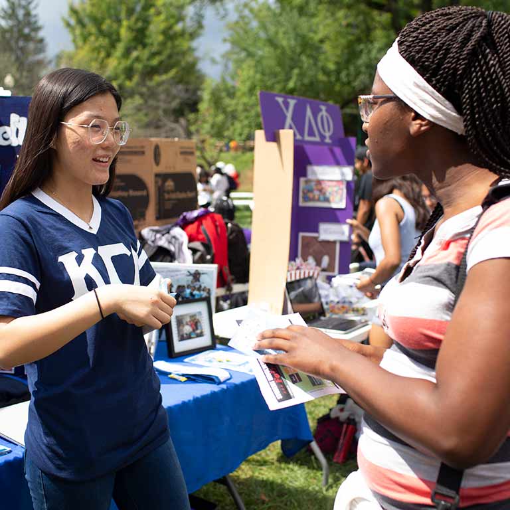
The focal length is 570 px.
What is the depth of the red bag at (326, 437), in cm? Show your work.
Edge pixels: (336, 418), (325, 455)
True span ~ 25.8 cm
Span in the image = sqrt((336 - 325)**2 + (455 - 418)**2) = 39 px
Distance = focal length * true span / span in the image = 570 * 25.8 / 39 = 377.1 cm
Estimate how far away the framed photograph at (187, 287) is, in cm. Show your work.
Edge pixels: (153, 267), (217, 267)
True span ~ 35.4 cm
Span in the image = 217 - 153 = 64 px
Distance = focal length * true span / span in the image = 570 * 35.4 / 64 = 315.3 cm
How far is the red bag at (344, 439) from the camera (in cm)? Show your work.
Edge pixels: (353, 421), (340, 464)
True span ~ 29.5 cm
Span in the image = sqrt((353 - 340)**2 + (464 - 421)**2) = 45 px
Distance = focal length * true span / span in the image = 570 * 29.5 / 45 = 373.7 cm
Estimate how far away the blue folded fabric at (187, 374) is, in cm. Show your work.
Edge pixels: (154, 368), (230, 378)
True span ~ 35.9 cm
Span in the image = sqrt((230 - 154)**2 + (378 - 368)**2) = 77 px
Distance = focal length * true span / span in the image = 570 * 35.9 / 77 = 265.8 cm
